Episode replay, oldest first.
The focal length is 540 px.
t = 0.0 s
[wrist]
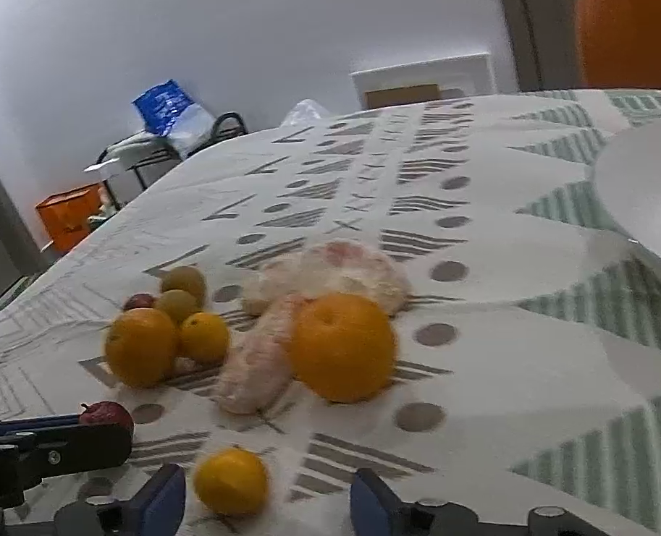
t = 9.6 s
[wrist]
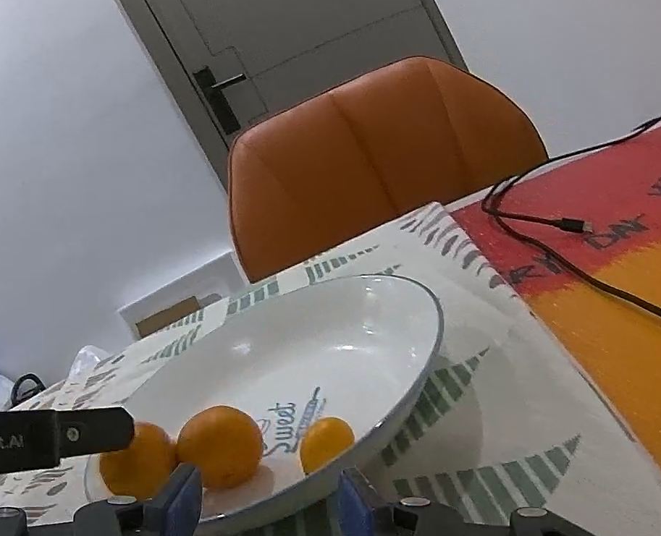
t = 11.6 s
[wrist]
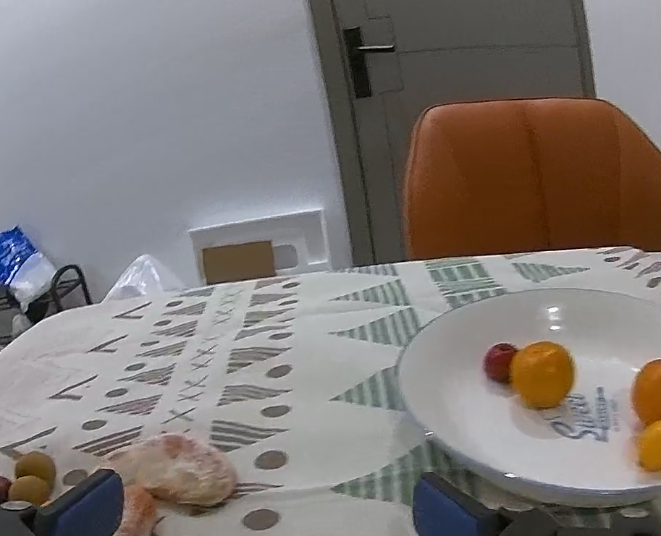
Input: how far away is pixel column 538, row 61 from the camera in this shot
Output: 62.3 inches
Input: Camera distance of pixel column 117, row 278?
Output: 75.0 inches
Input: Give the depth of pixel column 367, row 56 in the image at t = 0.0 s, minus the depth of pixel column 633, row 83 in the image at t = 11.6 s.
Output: 15.1 inches
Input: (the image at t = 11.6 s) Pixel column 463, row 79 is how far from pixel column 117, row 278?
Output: 55.3 inches
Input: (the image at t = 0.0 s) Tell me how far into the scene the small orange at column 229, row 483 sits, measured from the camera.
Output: 6.6 inches
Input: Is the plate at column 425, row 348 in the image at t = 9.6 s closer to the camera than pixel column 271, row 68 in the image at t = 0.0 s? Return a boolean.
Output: true
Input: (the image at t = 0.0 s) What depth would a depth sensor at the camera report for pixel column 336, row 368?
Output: 7.6 inches
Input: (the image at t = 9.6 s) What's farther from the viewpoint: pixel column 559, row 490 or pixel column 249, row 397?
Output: pixel column 249, row 397
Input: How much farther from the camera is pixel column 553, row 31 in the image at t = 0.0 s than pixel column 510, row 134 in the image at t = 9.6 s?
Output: 27.6 inches
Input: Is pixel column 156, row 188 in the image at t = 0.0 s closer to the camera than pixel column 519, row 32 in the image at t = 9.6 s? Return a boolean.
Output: true
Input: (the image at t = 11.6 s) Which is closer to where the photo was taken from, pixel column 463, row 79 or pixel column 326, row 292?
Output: pixel column 326, row 292
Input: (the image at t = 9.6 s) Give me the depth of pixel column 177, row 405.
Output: 12.9 inches
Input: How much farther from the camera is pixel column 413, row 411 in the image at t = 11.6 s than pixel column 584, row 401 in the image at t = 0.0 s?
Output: 3.1 inches
